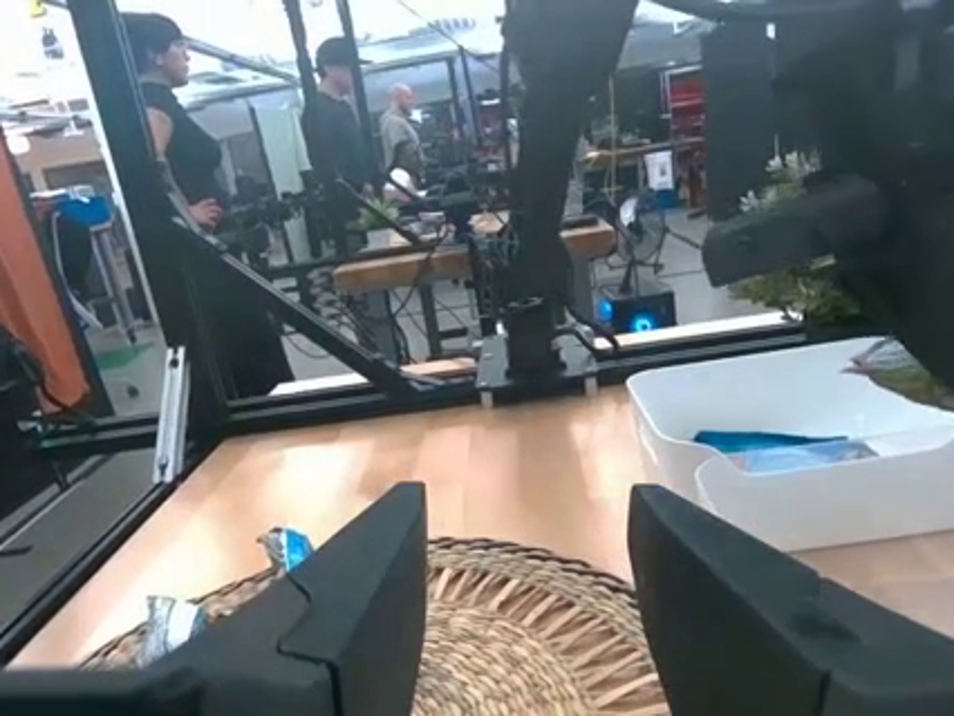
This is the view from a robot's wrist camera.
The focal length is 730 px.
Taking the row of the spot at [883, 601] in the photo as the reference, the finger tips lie above it.
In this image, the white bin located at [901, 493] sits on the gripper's right.
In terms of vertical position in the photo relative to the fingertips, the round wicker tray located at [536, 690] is further down.
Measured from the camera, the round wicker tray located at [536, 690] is 34.5 cm away.
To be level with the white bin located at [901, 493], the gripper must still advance 26.3 cm.
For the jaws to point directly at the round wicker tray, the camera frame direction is down.
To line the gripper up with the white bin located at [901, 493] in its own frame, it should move 22.9 cm right and 13.5 cm down.
